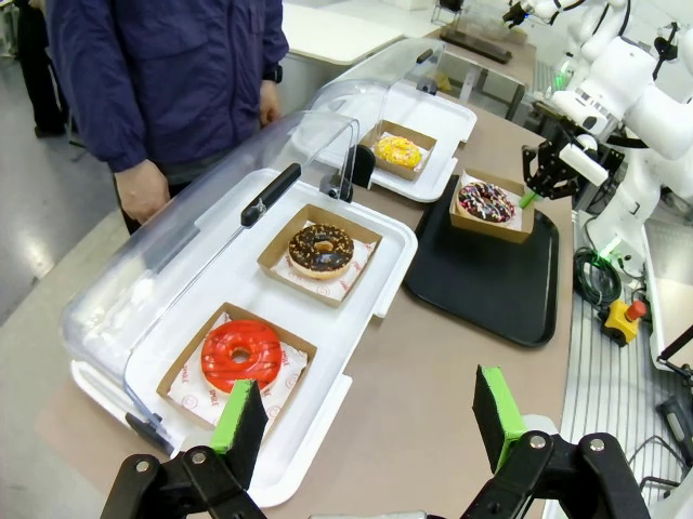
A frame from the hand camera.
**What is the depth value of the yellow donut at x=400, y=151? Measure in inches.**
29.1 inches

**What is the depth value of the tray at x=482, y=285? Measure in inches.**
23.4 inches

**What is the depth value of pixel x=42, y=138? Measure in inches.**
77.5 inches

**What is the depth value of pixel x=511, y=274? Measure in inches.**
24.5 inches

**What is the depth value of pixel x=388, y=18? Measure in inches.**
64.6 inches

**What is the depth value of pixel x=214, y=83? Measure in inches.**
22.5 inches

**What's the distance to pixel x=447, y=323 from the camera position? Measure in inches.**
21.1 inches

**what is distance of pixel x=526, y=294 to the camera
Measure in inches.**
23.5 inches

